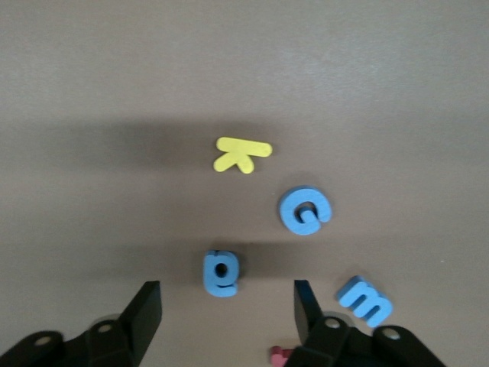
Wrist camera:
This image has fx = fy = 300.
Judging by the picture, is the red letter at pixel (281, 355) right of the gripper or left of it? right
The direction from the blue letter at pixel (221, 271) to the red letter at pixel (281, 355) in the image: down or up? down
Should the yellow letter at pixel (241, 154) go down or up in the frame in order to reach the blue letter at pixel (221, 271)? down
